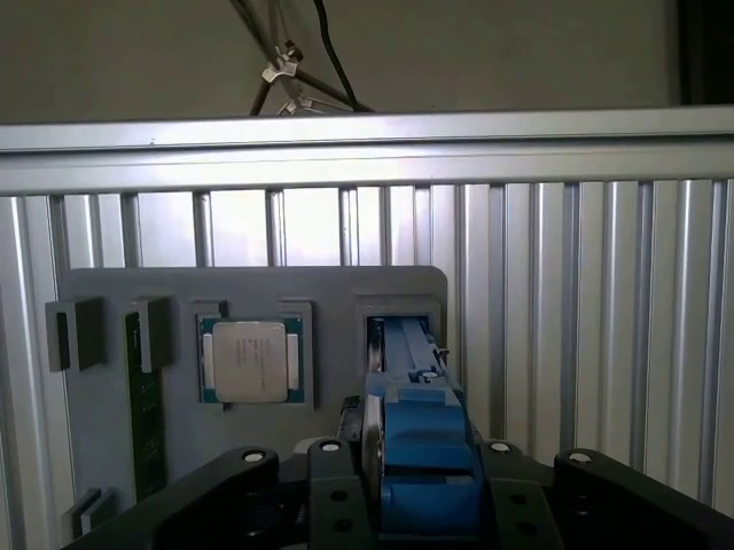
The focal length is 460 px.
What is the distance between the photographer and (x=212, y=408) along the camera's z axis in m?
0.24

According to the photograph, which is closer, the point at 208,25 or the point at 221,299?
the point at 221,299

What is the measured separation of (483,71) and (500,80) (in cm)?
4.3

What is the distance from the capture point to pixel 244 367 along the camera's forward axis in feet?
0.74

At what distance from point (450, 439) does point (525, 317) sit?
0.505ft

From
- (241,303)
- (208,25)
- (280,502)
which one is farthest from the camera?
(208,25)

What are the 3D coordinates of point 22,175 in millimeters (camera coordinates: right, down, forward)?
(-184, -57, 240)

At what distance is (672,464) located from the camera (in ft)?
0.83

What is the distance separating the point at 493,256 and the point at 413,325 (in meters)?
0.07

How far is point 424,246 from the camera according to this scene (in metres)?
0.25

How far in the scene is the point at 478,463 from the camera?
4.39 inches

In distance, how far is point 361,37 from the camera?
38.81 inches

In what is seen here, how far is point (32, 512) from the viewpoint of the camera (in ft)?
0.83

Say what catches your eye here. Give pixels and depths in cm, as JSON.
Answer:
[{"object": "small square silver chip", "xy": [250, 361], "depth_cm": 22.7}, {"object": "green memory stick", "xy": [141, 401], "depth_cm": 22.2}]

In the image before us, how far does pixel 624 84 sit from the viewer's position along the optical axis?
1.00 meters

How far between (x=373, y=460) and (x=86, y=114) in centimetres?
117.4

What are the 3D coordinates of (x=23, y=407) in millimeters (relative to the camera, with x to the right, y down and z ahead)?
(-191, 70, 251)

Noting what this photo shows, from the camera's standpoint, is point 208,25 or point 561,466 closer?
point 561,466
